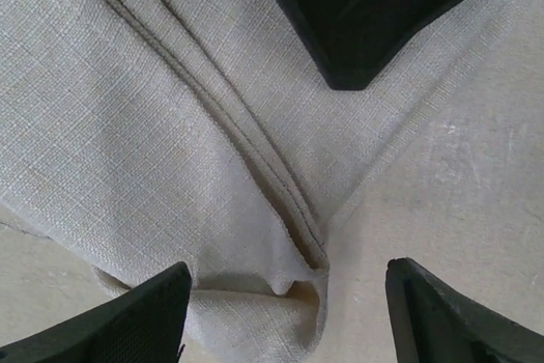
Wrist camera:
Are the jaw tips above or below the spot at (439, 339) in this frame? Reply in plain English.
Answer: The jaw tips appear above the spot at (439, 339) in the frame.
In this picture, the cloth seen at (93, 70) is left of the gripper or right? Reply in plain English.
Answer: It's left for the cloth.
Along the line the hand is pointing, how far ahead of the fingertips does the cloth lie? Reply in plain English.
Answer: Roughly 4.5 centimeters.
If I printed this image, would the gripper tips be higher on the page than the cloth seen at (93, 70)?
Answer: No.
